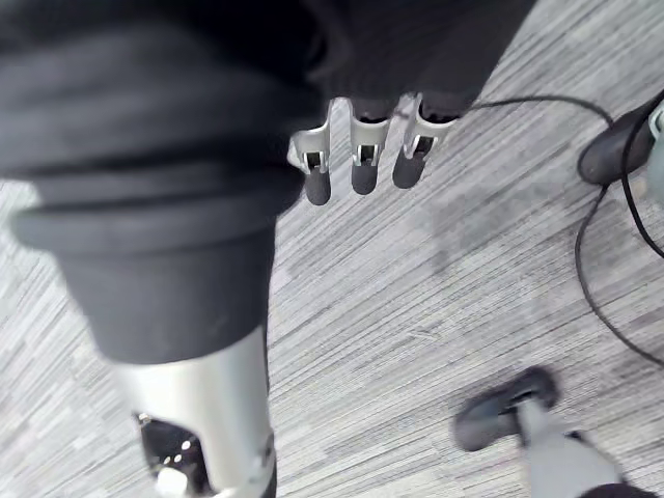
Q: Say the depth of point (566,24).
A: About 0.443 m
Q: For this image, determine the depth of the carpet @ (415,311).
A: About 0.578 m
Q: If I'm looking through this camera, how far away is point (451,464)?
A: About 0.587 m
